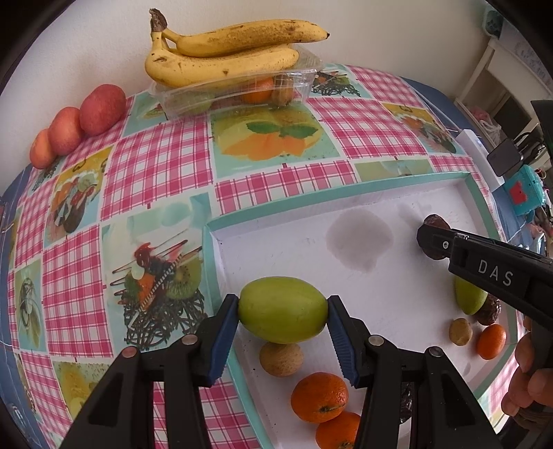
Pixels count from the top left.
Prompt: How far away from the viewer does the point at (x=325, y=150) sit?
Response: 18.7 centimetres

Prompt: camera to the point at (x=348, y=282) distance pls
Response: 15.2 centimetres

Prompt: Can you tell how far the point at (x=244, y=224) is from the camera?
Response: 14.7 centimetres

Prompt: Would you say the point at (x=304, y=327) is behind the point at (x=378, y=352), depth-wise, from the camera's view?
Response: Yep

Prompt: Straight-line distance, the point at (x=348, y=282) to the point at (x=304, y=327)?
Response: 6.4 centimetres

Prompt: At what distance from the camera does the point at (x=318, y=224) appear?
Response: 16.4 centimetres

